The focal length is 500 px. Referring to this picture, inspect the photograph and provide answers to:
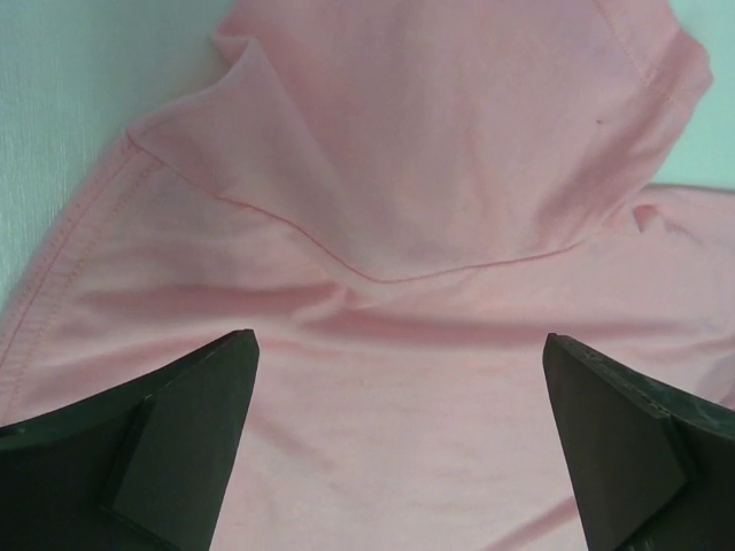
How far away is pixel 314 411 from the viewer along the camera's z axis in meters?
0.215

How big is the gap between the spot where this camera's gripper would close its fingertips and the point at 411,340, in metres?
0.068

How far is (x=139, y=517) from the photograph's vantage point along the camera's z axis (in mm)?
87

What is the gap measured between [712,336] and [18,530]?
39.0cm

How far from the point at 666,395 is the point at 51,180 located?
156 mm

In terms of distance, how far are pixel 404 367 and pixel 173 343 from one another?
0.320 feet

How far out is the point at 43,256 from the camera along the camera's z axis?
0.146 metres

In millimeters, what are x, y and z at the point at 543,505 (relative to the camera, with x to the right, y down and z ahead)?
(130, 170, 354)

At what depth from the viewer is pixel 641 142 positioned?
0.692 ft

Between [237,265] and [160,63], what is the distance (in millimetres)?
64

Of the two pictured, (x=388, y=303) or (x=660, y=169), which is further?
(x=660, y=169)

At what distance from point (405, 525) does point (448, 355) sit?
12.7 centimetres

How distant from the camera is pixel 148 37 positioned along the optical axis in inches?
5.11

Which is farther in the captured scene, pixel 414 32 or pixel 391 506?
pixel 391 506

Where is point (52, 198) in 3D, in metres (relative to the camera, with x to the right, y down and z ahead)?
(-0.085, -0.021, 0.140)

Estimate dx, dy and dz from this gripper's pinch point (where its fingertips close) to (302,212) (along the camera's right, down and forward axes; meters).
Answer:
(-0.030, -0.039, 0.018)

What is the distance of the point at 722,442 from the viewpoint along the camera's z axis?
62 millimetres

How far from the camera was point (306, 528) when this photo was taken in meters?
0.253

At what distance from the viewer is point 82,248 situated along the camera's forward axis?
0.149m

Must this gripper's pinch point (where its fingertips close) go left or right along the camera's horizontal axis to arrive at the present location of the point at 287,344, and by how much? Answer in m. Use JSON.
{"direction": "left", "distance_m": 0.039}

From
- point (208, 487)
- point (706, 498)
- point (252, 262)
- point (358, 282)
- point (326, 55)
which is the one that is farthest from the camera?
point (358, 282)

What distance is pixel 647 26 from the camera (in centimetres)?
18.2

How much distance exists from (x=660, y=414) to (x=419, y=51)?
126 millimetres

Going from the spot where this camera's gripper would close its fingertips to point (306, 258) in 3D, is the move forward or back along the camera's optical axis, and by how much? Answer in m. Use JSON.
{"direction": "forward", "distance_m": 0.027}

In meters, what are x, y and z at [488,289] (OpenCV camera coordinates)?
(0.054, 0.006, 0.218)

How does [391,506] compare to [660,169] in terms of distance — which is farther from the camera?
[391,506]

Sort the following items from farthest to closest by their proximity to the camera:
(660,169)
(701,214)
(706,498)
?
(701,214) > (660,169) > (706,498)
